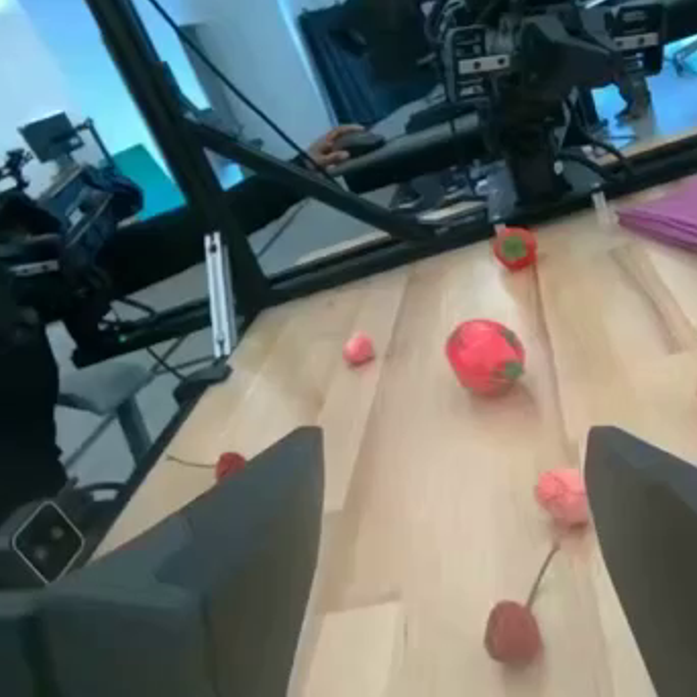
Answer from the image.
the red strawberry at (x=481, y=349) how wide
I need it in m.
0.045
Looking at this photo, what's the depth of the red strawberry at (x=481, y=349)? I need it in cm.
43.0
